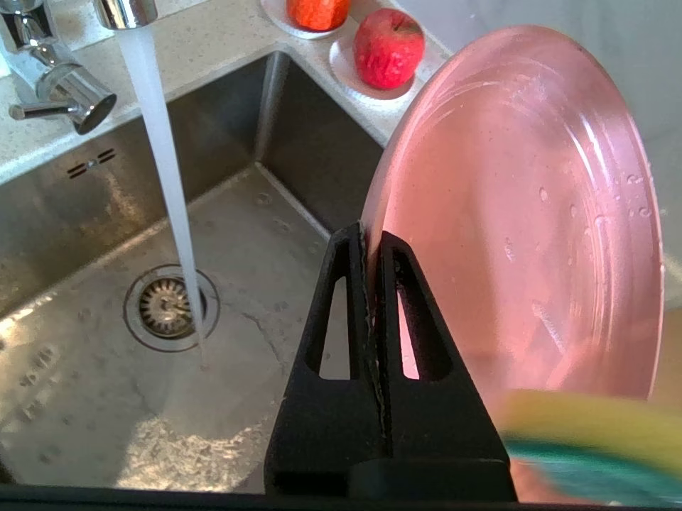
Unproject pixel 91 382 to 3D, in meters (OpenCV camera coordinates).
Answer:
(-0.295, 0.150, 0.528)

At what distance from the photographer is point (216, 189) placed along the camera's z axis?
0.670 meters

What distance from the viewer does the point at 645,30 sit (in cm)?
43.0

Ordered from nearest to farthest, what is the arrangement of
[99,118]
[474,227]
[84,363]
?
[474,227] < [99,118] < [84,363]

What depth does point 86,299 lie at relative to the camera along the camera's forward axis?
564mm

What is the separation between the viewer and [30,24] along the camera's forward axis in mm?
339

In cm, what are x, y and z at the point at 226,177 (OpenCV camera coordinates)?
(-16.9, -11.5, 67.6)

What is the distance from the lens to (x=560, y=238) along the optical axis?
25.2 centimetres

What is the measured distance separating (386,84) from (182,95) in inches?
8.59

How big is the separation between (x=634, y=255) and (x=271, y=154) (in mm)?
516

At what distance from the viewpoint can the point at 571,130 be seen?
240mm

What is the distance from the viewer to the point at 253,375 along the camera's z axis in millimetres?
582

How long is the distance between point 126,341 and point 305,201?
31.2 centimetres

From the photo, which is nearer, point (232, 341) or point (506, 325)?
point (506, 325)

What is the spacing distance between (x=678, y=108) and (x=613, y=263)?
0.283 metres

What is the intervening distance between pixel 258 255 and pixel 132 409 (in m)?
0.255

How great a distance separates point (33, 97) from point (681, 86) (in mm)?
559

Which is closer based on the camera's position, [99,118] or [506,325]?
[506,325]

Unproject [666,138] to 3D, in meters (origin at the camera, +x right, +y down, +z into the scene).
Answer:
(0.312, -0.113, 0.456)

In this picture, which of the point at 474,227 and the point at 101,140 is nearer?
the point at 474,227

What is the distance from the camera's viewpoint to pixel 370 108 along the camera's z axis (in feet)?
1.694

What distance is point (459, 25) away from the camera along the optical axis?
0.548 m

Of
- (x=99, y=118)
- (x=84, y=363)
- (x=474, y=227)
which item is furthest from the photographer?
(x=84, y=363)
